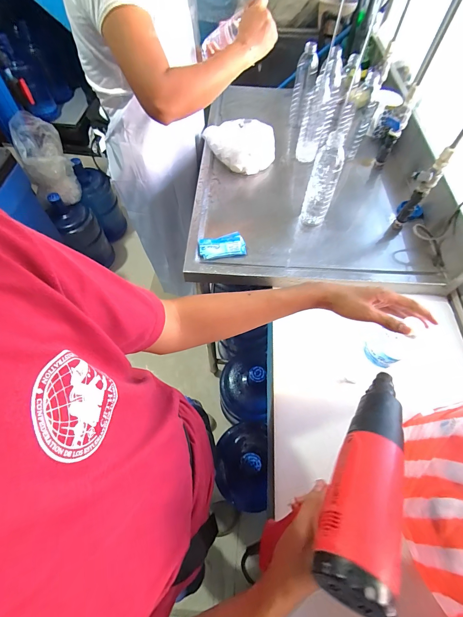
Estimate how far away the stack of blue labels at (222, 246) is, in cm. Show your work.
Edge pixels: (197, 248), (245, 243)
Real size ≈ 11.6 cm
Size in pixels = √((245 − 197)² + (248 − 243)²) = 48 px
Focal length ≈ 280 px
Distance from the camera = focal length × real size ÷ size in pixels = 280 × 11.6 ÷ 48 = 67.7 cm
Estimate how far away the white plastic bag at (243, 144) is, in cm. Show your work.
Edge pixels: (203, 137), (274, 137)
Real size ≈ 21.3 cm
Size in pixels = 274 − 203 = 71 px
Distance from the camera = focal length × real size ÷ size in pixels = 280 × 21.3 ÷ 71 = 84.0 cm
